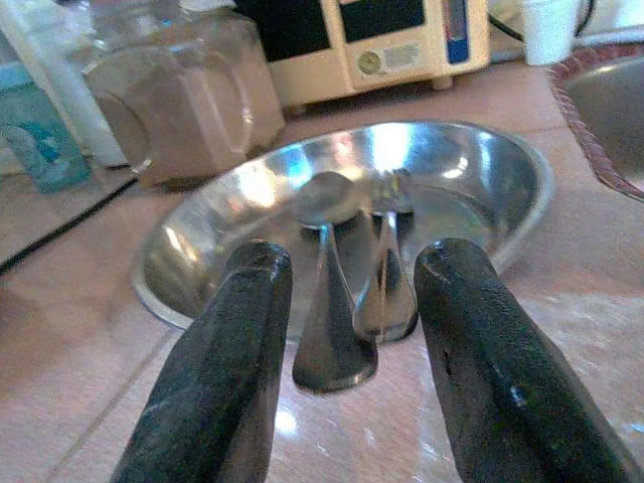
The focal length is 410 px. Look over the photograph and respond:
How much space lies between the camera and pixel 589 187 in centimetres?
19.8

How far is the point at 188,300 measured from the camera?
174 mm

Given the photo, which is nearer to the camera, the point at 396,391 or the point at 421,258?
the point at 421,258

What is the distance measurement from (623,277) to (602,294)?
1.3 centimetres

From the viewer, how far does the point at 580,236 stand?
0.170 meters

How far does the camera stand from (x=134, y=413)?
152 millimetres

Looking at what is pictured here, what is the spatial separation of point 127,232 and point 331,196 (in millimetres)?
167

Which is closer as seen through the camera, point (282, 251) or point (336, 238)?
point (282, 251)

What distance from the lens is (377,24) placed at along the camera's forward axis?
0.350 meters

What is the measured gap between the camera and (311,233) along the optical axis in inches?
8.59

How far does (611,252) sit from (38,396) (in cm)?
24.5

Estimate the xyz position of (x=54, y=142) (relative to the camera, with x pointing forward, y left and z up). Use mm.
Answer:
(433, 292, 109)

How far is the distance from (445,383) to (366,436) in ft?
0.169

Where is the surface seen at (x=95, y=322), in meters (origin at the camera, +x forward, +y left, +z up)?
(0.210, 0.120, -0.041)

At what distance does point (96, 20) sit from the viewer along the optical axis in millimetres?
278

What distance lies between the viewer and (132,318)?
0.669 feet

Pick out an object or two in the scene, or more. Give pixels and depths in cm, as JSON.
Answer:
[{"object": "spoon", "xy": [328, 195], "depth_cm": 22.6}, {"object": "fork", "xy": [391, 191], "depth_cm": 22.7}]

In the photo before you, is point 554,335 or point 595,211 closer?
point 554,335
